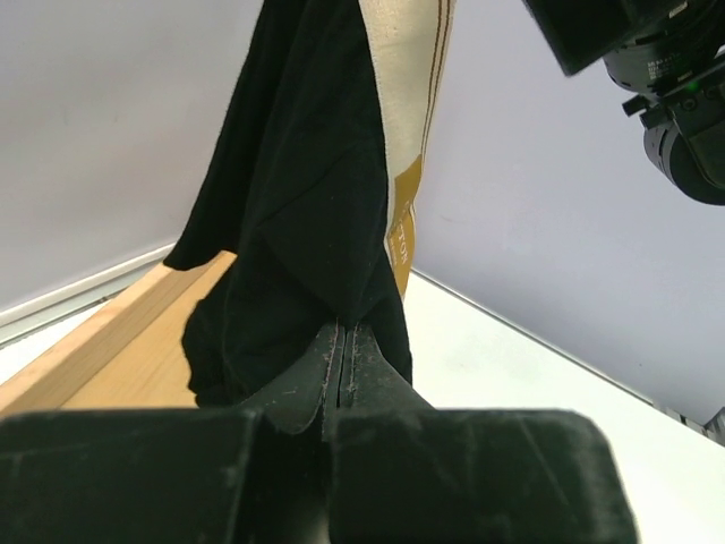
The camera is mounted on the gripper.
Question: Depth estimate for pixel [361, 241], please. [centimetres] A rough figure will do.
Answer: approx. 14 cm

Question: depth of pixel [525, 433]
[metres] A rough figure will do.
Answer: approx. 0.03 m

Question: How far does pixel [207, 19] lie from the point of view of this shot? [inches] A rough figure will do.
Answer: approx. 17 in

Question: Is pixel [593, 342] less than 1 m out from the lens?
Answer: yep

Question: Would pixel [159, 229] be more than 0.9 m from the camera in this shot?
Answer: nope

